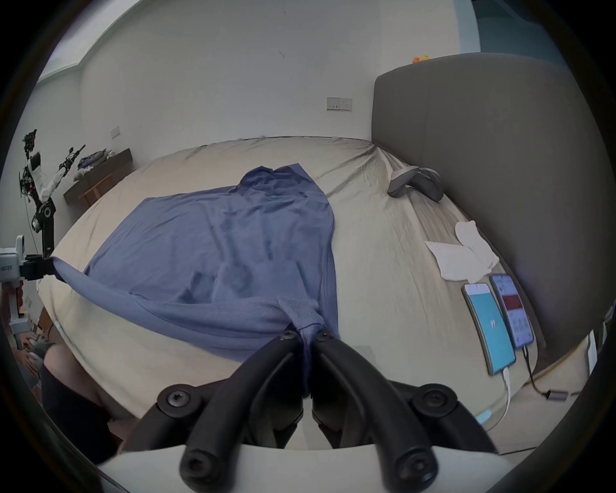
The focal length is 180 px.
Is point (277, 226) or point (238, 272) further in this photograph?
point (277, 226)

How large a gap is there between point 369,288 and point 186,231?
0.38 metres

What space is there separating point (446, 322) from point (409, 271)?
10.2 centimetres

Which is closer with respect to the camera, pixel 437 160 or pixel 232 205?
pixel 232 205

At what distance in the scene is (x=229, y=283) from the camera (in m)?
0.24

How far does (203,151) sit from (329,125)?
0.90m

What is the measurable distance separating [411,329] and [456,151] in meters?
0.51

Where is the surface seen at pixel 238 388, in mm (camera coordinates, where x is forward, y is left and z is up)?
(49, 25, -50)

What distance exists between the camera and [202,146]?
3.783 ft

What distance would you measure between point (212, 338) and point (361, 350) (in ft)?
0.57

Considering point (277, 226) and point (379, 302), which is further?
point (277, 226)

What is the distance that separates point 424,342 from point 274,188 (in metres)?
0.45

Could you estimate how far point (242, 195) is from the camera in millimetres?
442

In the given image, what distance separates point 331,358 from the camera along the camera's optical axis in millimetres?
70

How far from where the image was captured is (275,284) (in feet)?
0.81

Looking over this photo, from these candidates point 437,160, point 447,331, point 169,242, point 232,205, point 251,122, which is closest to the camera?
point 447,331

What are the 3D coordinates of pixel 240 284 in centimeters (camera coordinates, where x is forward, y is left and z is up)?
(24.4, 9.6, -5.4)

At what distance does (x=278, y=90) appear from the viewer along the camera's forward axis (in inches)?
37.01

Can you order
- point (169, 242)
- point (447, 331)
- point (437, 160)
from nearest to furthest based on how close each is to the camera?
point (447, 331)
point (169, 242)
point (437, 160)

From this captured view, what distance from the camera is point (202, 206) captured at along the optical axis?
0.42m

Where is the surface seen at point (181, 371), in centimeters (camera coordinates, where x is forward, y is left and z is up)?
(15.2, 15.6, -15.2)

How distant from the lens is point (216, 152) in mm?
925

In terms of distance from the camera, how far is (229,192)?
46.2cm
